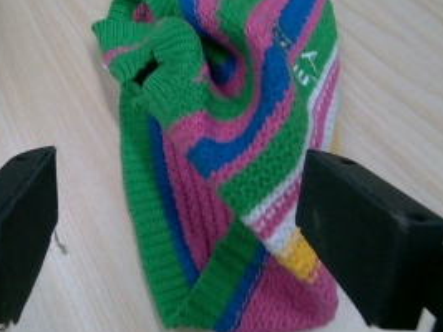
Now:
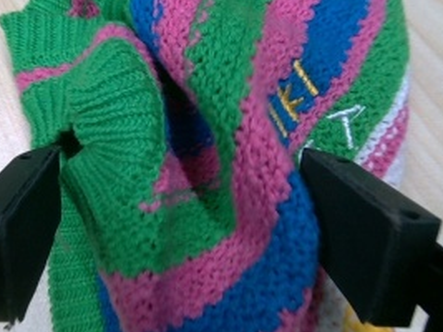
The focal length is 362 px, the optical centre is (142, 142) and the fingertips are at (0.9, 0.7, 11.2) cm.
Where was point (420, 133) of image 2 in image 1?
[353, 87]
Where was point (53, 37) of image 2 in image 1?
[128, 32]
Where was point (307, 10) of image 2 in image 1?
[276, 12]
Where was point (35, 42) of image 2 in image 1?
[117, 35]
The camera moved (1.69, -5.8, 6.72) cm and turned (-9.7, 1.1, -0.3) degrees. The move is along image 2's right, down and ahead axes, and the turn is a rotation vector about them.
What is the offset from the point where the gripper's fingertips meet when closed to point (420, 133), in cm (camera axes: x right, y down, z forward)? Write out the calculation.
Same point in image 1: (353, 87)
Lens distortion: small
Corrected for the turn = (353, 87) rotated by (9.7, -1.1, 0.3) degrees = (353, 24)
Parallax in y = 24 - 133 = -109 px
Pixels from centre = 24 - 142 = -118 px
Depth = (focal length * move down - pixels from centre * move ahead) / parallax = (362 * (-5.8) - (-118) * 6.72) / (-109) = (-2099.6 - (-792.96)) / (-109) = -1306.64 / (-109) = 12.0 cm
Right of the camera = (x - centre x) * depth / focal length = (420 - 142) * 12.0 / 362 = 9.2 cm
Down from the camera = (y - centre y) * depth / focal length = (133 - 142) * 12.0 / 362 = -0.3 cm
Offset = (right, down, depth) - fingertips = (9.2, -0.3, 12.0) - (0.9, 0.7, 11.2) = (8.3, -1.0, 0.8) cm
If I closed now, would that point be between the fingertips? no
